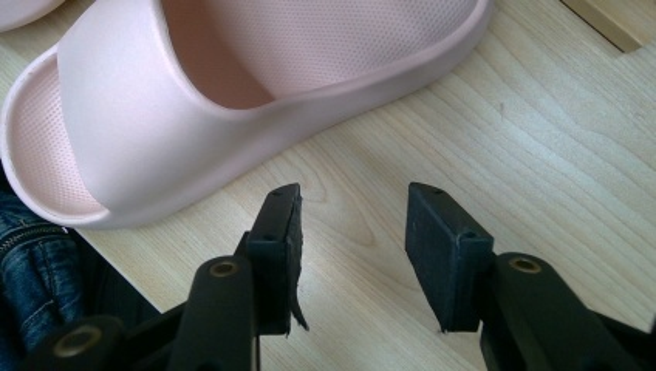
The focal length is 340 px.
### How far does the spot at pixel (508, 105) lie from the point of view of this shot? I need it in m.
About 0.178 metres

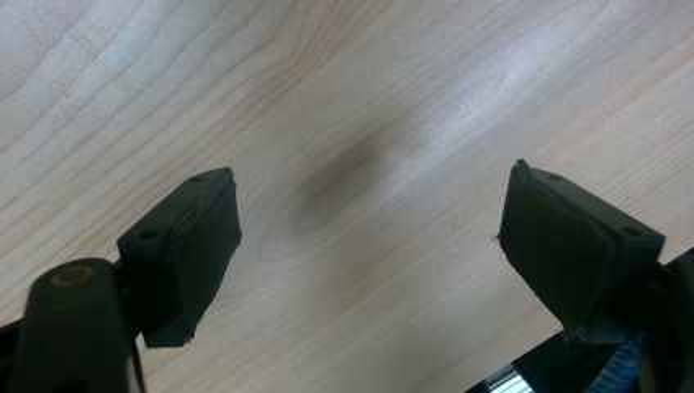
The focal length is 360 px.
### How far does the spot at pixel (426, 290) lie from the point of view of this shot? I need it in m.
About 0.167 metres

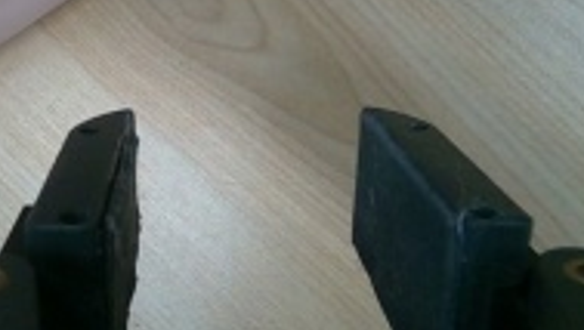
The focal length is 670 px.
### How far does the spot at pixel (115, 192) lie from the point of view of this shot? I need it in m.
About 0.083 metres

